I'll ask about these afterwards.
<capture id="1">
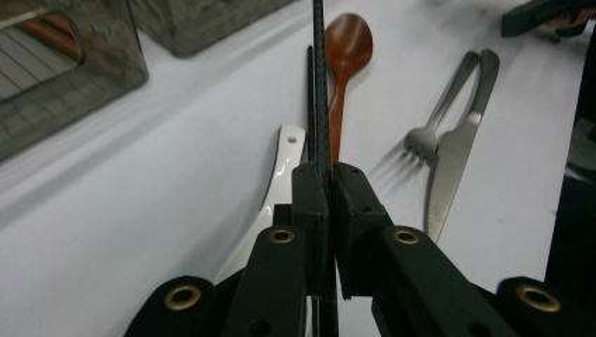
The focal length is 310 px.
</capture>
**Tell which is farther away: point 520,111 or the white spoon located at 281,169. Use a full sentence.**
For point 520,111 versus the white spoon located at 281,169, the deeper object is point 520,111.

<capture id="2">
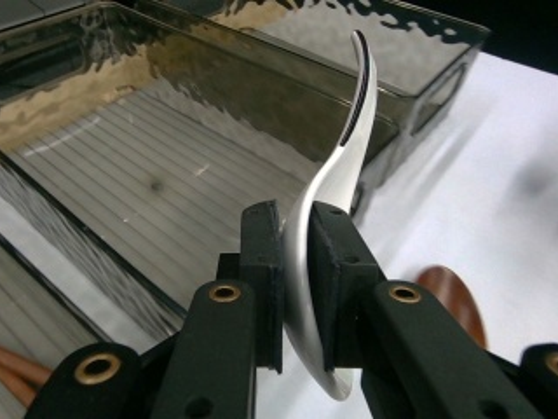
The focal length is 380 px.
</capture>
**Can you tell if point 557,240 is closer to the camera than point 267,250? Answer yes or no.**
no

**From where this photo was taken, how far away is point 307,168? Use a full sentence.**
Point 307,168 has a depth from the camera of 285 millimetres.

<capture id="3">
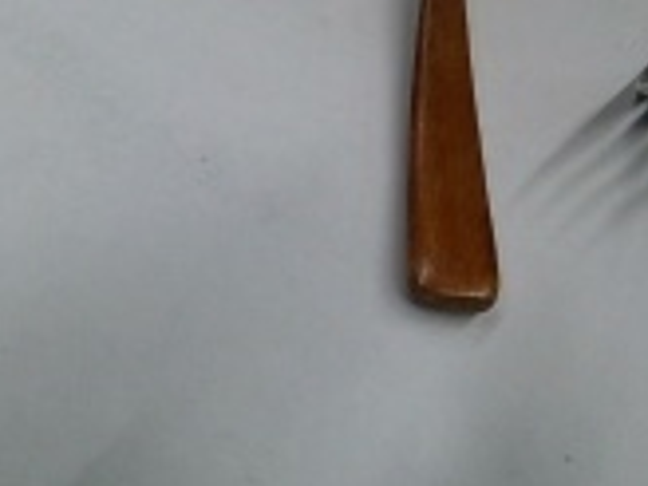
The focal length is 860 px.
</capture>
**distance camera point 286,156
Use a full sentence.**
From where the picture was taken, point 286,156 is about 168 millimetres away.

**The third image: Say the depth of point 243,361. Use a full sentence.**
The estimated depth of point 243,361 from the camera is 140 millimetres.

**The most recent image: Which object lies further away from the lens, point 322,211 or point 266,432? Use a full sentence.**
Of the pair point 322,211 and point 266,432, the one farther out is point 322,211.

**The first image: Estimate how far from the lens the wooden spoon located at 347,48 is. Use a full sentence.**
Along the camera's viewing axis, the wooden spoon located at 347,48 is 234 millimetres out.

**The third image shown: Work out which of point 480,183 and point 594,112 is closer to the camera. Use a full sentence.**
From the camera's viewpoint, the closer of point 480,183 and point 594,112 is point 480,183.

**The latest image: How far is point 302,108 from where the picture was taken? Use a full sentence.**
The depth of point 302,108 is 177 millimetres.

